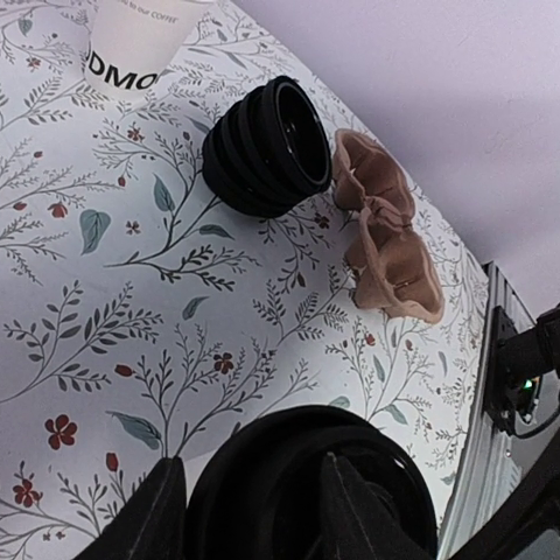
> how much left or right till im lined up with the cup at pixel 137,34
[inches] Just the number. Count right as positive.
-3.2
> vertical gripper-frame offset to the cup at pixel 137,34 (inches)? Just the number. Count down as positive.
-5.4
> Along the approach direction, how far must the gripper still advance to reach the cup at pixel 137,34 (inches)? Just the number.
8.7
